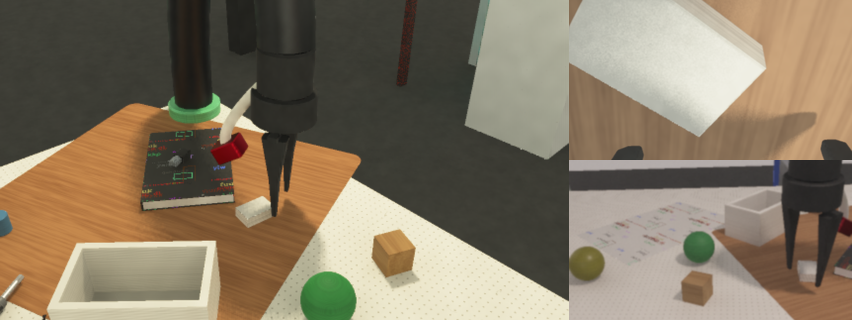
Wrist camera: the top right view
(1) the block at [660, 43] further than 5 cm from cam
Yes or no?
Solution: Yes
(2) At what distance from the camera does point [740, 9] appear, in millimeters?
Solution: About 73 mm
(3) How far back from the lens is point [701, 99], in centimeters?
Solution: About 7.2 cm
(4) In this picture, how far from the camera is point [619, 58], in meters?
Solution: About 0.068 m
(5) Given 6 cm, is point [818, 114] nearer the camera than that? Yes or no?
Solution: No
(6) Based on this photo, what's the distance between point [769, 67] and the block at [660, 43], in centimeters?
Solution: About 3.5 cm
